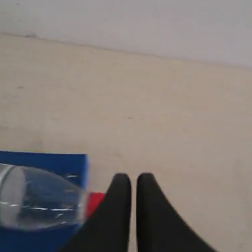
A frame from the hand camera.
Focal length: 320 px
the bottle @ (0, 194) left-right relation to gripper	left
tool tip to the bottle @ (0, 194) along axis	17 cm
